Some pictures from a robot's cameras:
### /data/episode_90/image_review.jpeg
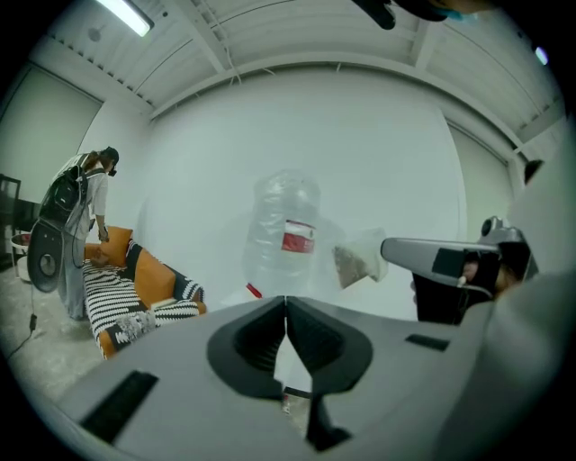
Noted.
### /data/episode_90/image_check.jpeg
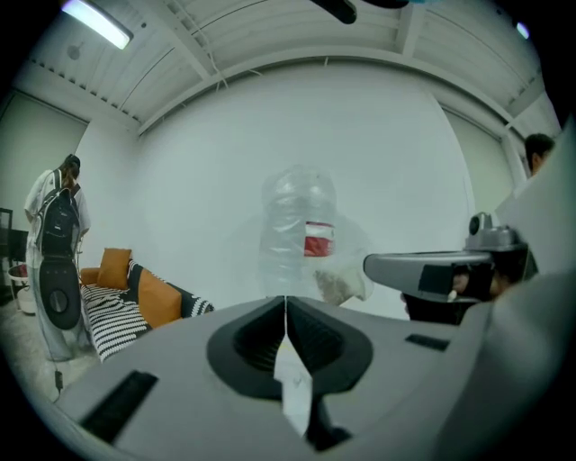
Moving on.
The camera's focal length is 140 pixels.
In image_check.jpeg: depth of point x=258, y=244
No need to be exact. around 740 mm
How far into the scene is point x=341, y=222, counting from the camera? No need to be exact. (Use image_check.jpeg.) around 636 mm
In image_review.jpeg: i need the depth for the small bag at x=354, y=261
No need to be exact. around 137 mm
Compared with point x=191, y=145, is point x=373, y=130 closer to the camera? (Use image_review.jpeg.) yes
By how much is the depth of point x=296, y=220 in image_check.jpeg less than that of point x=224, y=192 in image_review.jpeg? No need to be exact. 500 mm
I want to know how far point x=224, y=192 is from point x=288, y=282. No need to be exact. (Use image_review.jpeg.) around 764 mm
